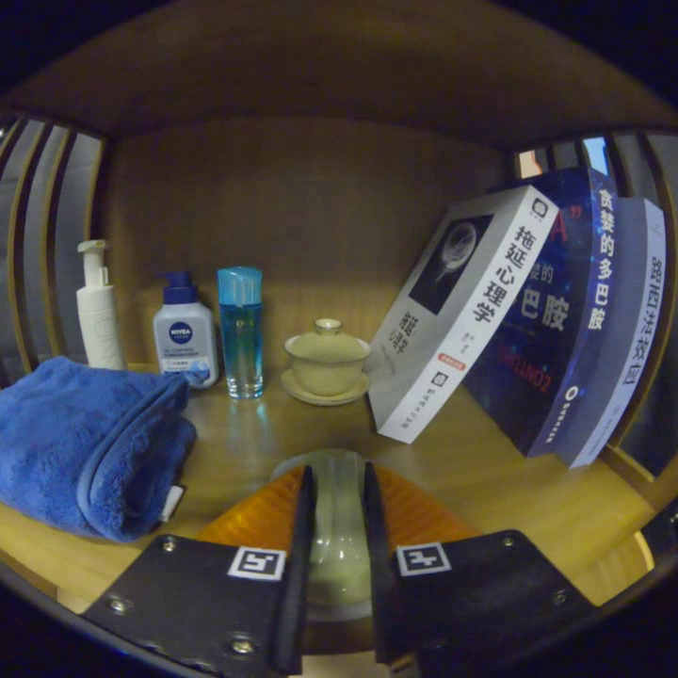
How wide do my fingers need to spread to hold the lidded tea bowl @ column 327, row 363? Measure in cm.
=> 6.7 cm
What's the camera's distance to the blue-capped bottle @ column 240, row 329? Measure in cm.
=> 26.9 cm
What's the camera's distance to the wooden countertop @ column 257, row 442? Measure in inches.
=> 9.1 in
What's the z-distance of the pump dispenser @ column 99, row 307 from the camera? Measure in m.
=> 0.237 m
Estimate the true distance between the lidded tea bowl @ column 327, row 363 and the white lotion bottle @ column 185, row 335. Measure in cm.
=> 14.4 cm
